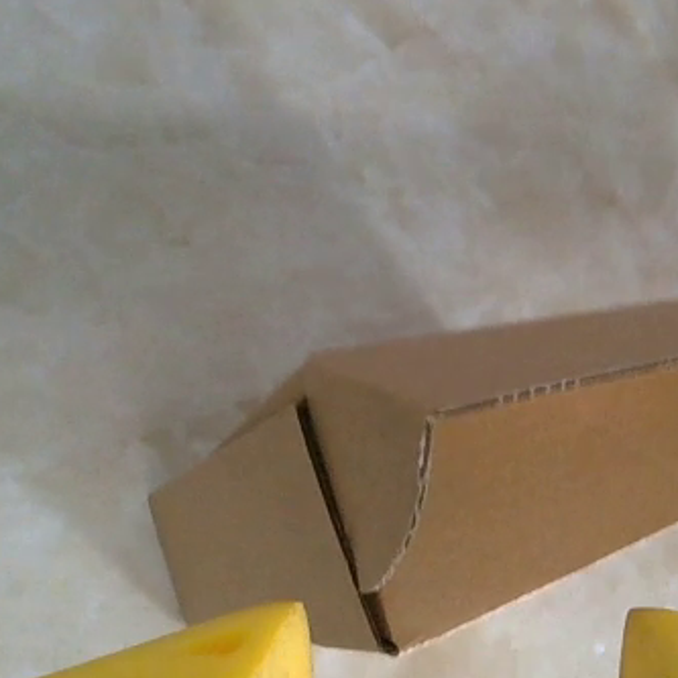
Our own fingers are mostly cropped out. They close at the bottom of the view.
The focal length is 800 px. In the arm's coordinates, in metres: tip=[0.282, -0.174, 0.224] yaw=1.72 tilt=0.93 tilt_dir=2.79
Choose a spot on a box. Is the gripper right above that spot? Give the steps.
Box: at (536, 448)
Going straight down, the gripper lands at: (116, 628)
Offset right in the image ≈ 0.057 m
Offset up in the image ≈ 0.040 m
Image right, in the arm's axes = (cos(yaw), sin(yaw)) = (cos(1.72), sin(1.72)) = (-0.149, 0.989)
Image up, in the arm's axes = (-sin(yaw), cos(yaw)) = (-0.989, -0.149)
Move = offset right × image right + offset up × image up = 0.057 × (-0.149, 0.989) + 0.040 × (-0.989, -0.149) = (-0.048, 0.050) m
Goal = tip + move = (0.282, -0.174) + (-0.048, 0.050) = (0.234, -0.124) m
Length of the move = √((-0.048)² + 0.050²) = 0.069 m
Lined up (within 0.02 m)? 0.069 ≥ 0.02, so no
